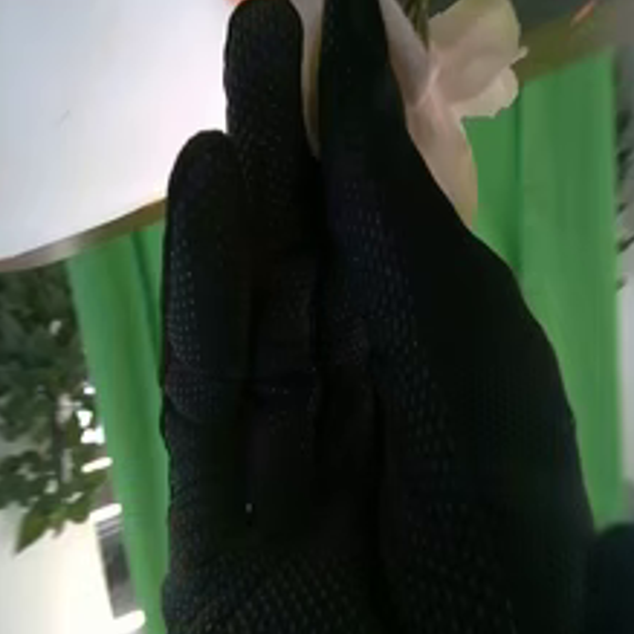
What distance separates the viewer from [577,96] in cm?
120.6

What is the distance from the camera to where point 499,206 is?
3.955 ft

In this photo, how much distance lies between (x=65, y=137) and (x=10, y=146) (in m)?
0.027

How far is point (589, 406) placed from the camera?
4.026ft

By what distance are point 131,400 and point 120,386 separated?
53 millimetres

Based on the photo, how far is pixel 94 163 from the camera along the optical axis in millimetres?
245

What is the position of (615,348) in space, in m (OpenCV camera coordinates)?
(1.142, 0.068, 1.236)

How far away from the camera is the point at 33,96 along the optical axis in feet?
0.550

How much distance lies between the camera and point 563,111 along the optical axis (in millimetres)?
1203

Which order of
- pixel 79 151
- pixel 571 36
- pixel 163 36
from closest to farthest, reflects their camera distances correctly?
pixel 163 36 → pixel 79 151 → pixel 571 36

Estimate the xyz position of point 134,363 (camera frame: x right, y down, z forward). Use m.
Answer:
(-0.700, 0.099, 1.251)

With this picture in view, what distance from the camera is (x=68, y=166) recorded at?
236 millimetres

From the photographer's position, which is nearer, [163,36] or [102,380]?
[163,36]

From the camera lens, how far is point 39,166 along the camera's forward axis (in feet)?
0.731

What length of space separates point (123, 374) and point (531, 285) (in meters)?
1.560

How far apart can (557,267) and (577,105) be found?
1.142 feet

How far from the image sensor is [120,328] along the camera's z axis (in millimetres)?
1236

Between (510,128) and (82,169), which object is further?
(510,128)

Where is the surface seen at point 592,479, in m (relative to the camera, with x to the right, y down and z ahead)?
(1.050, 0.348, 1.234)

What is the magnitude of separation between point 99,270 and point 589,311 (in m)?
1.844

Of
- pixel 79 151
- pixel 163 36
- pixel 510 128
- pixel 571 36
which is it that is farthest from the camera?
pixel 510 128

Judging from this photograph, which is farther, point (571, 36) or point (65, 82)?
point (571, 36)

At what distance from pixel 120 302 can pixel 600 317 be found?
5.979ft
